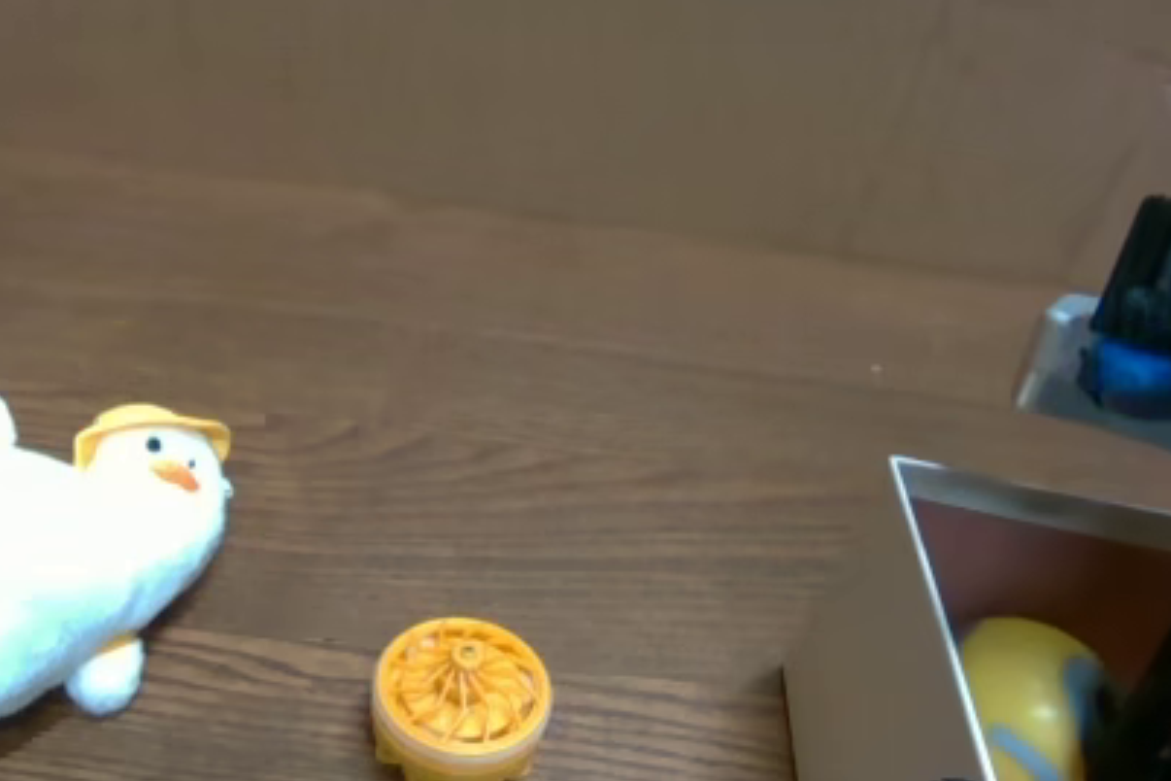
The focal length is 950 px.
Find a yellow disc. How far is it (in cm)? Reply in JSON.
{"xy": [461, 677], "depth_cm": 27.5}
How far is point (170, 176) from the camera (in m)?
0.577
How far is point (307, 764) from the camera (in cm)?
27.3
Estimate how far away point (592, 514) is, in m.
0.377
